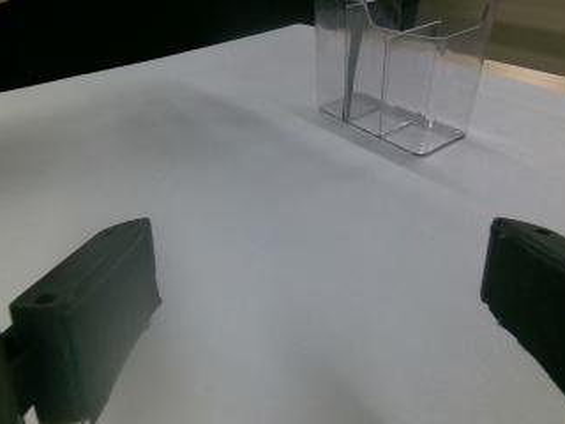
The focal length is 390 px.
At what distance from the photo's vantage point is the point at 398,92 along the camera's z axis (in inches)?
10.76

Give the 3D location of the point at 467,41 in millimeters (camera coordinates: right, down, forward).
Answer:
(120, -111, 246)

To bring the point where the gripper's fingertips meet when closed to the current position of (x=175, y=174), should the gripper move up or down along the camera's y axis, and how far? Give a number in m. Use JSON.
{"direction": "up", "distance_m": 0.036}

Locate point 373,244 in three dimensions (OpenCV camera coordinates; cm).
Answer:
(5.2, 1.8, 21.7)

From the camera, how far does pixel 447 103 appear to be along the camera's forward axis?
269 millimetres

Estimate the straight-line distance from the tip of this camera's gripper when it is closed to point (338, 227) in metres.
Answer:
0.122

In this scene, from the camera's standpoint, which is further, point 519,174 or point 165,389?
point 519,174

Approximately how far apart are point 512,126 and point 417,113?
10.3 cm

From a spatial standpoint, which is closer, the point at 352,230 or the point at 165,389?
the point at 165,389

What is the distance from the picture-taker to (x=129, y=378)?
165mm

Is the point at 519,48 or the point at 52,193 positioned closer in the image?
the point at 52,193

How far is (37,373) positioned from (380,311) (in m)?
0.148

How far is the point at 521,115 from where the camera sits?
1.062 feet

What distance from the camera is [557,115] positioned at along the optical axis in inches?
12.55

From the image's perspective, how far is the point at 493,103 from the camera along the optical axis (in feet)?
1.137

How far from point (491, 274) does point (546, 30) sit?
1.550 meters

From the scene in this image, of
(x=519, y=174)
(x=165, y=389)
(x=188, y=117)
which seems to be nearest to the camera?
(x=165, y=389)

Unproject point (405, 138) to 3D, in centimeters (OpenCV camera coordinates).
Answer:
(9.2, -5.5, 28.7)

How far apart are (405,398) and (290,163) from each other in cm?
18.8

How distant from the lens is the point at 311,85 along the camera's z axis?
1.375ft

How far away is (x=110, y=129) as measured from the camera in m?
0.369

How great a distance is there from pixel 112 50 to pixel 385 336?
1.064m

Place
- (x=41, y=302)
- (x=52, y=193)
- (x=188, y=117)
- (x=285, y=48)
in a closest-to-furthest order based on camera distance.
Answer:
(x=41, y=302), (x=52, y=193), (x=188, y=117), (x=285, y=48)

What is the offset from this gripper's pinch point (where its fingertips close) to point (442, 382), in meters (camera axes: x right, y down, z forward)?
(0.054, 0.061, 0.039)

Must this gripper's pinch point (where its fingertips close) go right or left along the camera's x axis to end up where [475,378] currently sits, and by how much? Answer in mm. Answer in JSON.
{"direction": "right", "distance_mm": 67}

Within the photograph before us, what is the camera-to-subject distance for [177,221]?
0.819 ft

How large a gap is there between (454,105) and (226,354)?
22.9cm
